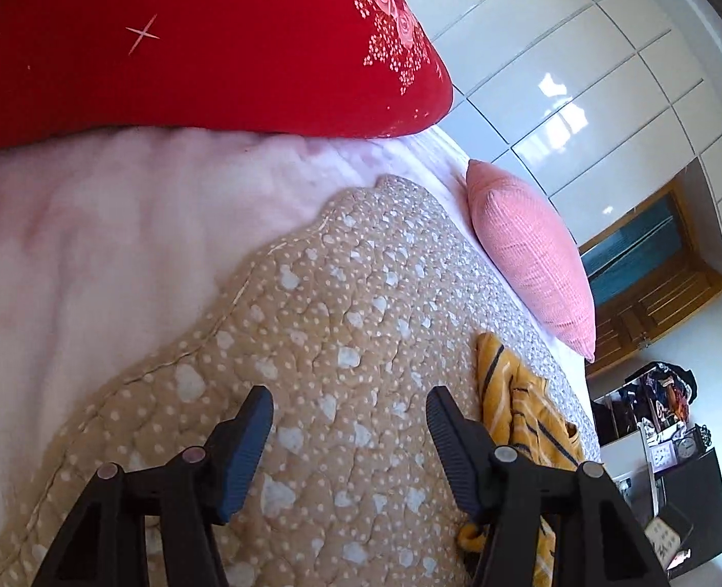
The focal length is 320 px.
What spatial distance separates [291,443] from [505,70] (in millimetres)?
2134

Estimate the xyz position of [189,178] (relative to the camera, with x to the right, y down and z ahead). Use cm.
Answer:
(-10.5, -7.3, 16.5)

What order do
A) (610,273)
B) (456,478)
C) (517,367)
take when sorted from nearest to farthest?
(456,478) < (517,367) < (610,273)

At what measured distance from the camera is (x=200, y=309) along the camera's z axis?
0.132 meters

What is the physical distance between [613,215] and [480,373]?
2224 millimetres

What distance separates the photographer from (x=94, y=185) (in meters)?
0.117

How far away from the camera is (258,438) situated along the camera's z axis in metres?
0.093

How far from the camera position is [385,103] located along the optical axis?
0.276m

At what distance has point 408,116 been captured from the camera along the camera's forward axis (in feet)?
1.149

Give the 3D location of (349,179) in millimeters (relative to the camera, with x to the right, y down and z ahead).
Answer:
(-12, -119, 314)

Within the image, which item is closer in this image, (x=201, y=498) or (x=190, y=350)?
(x=201, y=498)

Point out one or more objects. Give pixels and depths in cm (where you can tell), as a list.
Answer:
- pale pink fluffy blanket [71,232]
- pink ribbed cushion [532,253]: 46.5 cm
- red embroidered pillow [199,53]
- cluttered dark cabinet [685,453]

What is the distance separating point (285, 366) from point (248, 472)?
6.9 cm

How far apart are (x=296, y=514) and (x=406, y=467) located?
0.080m

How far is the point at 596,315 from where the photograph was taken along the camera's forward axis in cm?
259.0

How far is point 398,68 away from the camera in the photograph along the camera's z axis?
0.787 feet

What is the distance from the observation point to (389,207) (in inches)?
13.31

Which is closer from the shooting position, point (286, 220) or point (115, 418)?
point (115, 418)
